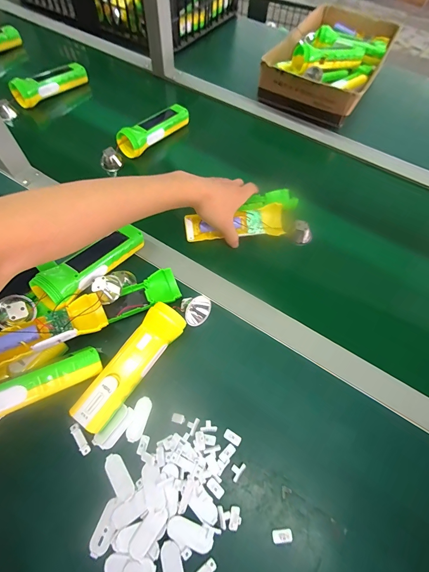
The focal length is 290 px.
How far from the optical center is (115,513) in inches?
12.07

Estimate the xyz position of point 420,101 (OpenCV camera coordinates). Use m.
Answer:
(0.590, -0.528, 0.825)

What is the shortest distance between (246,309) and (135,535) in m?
0.376

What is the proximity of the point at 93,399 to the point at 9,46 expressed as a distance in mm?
990

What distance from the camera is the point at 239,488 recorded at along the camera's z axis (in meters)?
0.324

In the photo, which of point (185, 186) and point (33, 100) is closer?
point (185, 186)

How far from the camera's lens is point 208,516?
12.19 inches

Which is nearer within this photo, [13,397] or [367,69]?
[13,397]

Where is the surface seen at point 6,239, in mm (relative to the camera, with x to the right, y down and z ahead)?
(-180, -40, 252)

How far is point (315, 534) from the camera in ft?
1.019

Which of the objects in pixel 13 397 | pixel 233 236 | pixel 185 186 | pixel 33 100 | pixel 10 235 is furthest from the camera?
pixel 33 100

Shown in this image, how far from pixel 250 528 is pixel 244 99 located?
84.3 cm

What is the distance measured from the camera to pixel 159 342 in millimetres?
359

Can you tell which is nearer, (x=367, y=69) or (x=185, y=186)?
(x=185, y=186)

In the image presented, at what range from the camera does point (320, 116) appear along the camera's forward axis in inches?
25.91

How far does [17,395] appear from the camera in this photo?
0.296 meters

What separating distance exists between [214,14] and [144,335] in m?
1.027

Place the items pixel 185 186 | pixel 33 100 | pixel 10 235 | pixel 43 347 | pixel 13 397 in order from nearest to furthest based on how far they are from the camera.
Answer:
pixel 10 235, pixel 13 397, pixel 43 347, pixel 185 186, pixel 33 100

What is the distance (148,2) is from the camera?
61.6 centimetres

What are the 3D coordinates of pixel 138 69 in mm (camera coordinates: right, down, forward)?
(-198, -563, 751)

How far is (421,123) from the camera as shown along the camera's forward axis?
856mm

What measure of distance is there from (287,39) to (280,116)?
0.176 metres

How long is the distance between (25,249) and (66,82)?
25.17 inches
